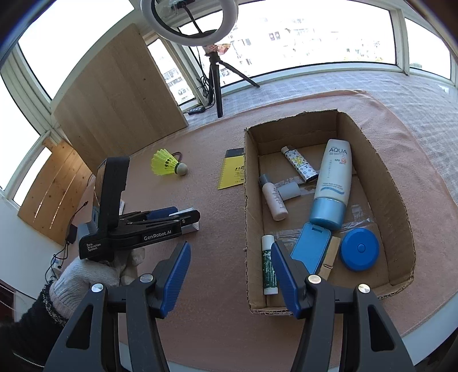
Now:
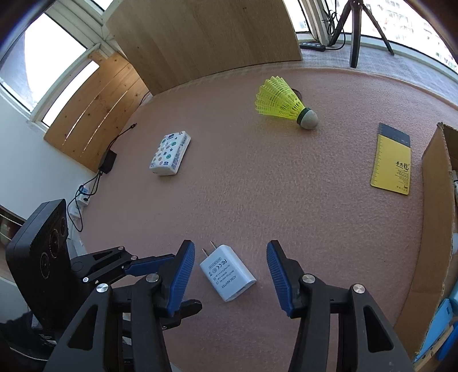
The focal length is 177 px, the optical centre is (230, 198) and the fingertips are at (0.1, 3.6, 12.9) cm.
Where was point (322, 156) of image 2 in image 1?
[190, 186]
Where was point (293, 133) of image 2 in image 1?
[176, 180]
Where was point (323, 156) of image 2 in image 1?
[190, 186]
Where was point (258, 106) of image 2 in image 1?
[155, 171]
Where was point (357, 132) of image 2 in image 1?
[211, 163]
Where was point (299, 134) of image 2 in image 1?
[179, 179]
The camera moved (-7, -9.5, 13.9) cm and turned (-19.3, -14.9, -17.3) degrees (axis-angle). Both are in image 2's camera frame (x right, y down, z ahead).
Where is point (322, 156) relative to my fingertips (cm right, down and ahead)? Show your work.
Match in image 1: (190, 186)
Lens distortion: too large to triangulate
Depth by eye ≈ 17.8 cm
Right of the camera ≈ 10.5 cm
Down from the camera ≈ -4.8 cm
From the fingertips = (right, down, depth) - fingertips = (10.5, -4.8, 17.8) - (0.1, 3.6, 12.9) = (10.4, -8.4, 4.9) cm
Would the fingertips close on that exact spot? no
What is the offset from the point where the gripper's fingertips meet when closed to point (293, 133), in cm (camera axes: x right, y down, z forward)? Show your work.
Match in image 1: (176, 180)
Lens distortion: too large to triangulate
Depth by eye ≈ 20.8 cm
Right of the camera ≈ 8.2 cm
Down from the camera ≈ -8.4 cm
From the fingertips = (right, down, depth) - fingertips = (8.2, -8.4, 20.8) - (0.1, 3.6, 12.9) = (8.1, -12.0, 7.9) cm
Would the fingertips close on that exact spot? no
